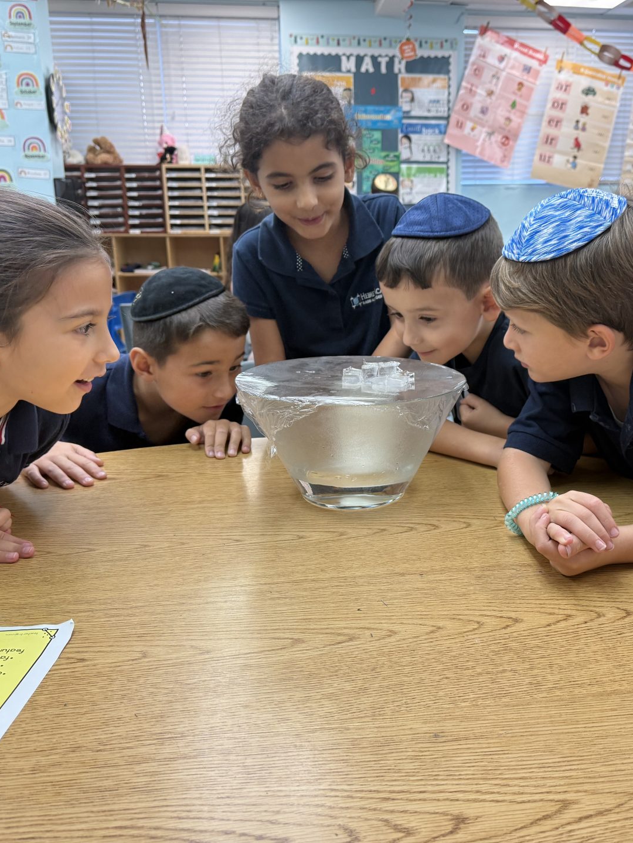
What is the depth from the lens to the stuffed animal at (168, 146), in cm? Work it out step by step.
Edges: (164, 124), (165, 163)
Actual span across the line of sight ≈ 27.7 cm
Apparent span = √((165 - 164)² + (163 - 124)²) = 39 px
Focal length ≈ 740 px
Distance = focal length × actual span / apparent span = 740 × 27.7 / 39 = 525.6 cm
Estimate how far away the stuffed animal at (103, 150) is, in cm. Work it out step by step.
Edges: (85, 159), (122, 159)
Actual span across the line of sight ≈ 26.1 cm
Apparent span = 122 - 85 = 37 px
Distance = focal length × actual span / apparent span = 740 × 26.1 / 37 = 522.0 cm
